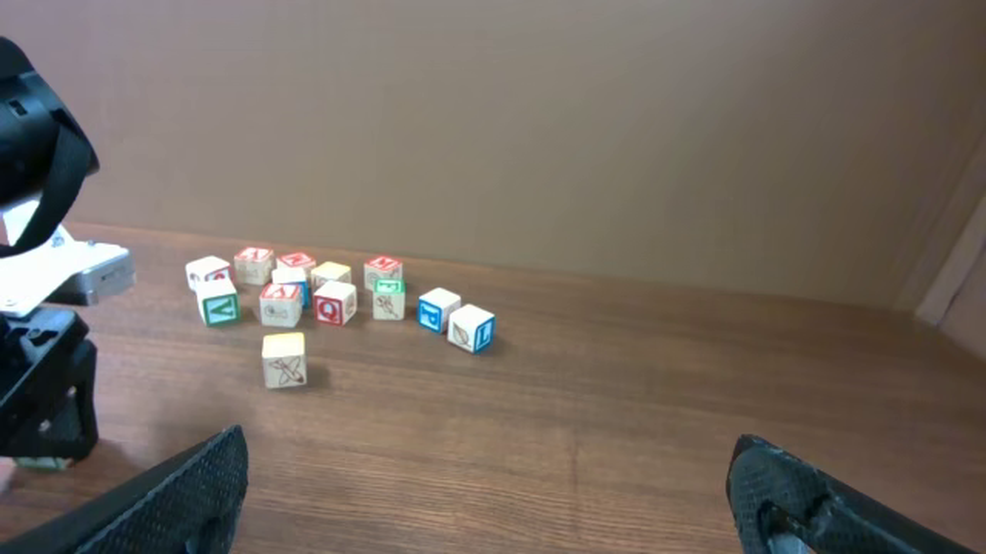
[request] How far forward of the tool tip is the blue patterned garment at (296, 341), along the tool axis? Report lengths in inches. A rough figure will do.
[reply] no blue patterned garment visible
[request] Point to a yellow cube.
[reply] (282, 360)
